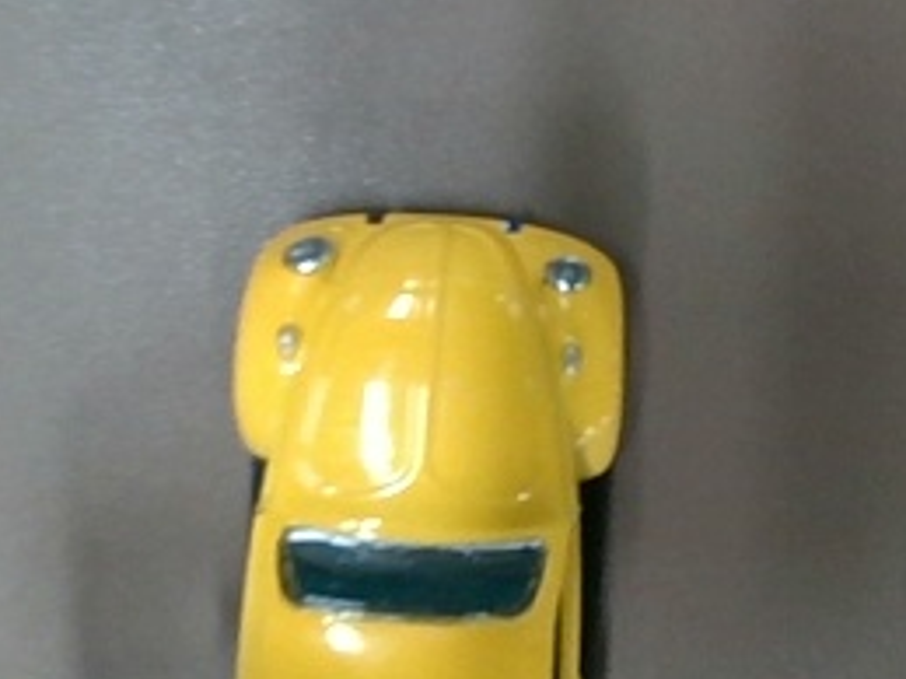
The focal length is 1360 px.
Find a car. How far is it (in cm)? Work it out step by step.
Pixel: (404, 575)
Edges: (239, 618), (581, 628)
Size in the image = √((581 - 239)² + (628 - 618)²) = 342 px
Physical size ≈ 4.1 cm
Distance = focal length × physical size / size in the image = 1360 × 4.1 / 342 = 16.3 cm
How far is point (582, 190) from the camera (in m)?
0.178
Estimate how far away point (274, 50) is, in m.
0.174
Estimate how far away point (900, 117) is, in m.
0.179
